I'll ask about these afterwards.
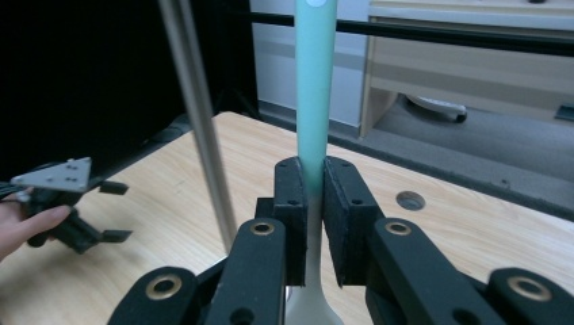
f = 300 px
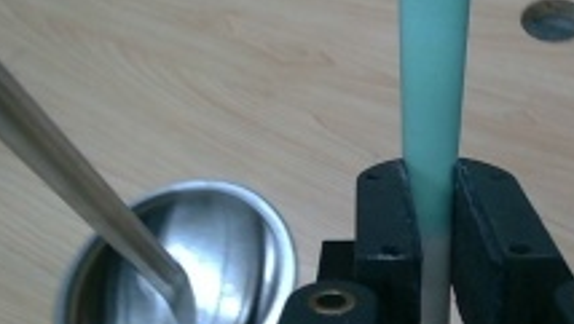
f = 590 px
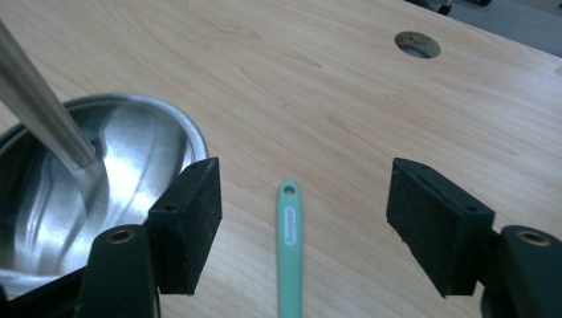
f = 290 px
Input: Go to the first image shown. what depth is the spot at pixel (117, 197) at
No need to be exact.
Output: Roughly 58 centimetres
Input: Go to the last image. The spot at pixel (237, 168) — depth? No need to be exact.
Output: Roughly 20 centimetres
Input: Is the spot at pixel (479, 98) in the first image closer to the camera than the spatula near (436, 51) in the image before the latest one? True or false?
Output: False
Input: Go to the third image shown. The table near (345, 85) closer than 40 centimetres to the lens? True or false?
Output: True
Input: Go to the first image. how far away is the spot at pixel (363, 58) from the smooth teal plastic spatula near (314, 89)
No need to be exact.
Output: Roughly 153 centimetres
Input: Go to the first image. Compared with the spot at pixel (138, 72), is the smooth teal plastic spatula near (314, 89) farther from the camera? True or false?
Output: False
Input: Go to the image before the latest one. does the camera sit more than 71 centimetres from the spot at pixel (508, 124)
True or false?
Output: False
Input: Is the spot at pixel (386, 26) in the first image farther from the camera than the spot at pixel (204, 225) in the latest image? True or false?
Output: True
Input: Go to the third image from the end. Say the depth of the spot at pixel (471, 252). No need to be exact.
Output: Roughly 43 centimetres
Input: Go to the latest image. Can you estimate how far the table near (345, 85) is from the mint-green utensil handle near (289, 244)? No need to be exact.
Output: Roughly 16 centimetres
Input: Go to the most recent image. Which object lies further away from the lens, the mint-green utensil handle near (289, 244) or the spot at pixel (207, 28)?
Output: The spot at pixel (207, 28)
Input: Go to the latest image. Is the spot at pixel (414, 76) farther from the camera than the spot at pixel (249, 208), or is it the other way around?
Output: The spot at pixel (414, 76)
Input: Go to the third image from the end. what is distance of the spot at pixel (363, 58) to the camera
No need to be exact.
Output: Roughly 148 centimetres
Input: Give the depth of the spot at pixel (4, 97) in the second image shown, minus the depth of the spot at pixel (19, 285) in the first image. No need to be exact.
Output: -21 centimetres
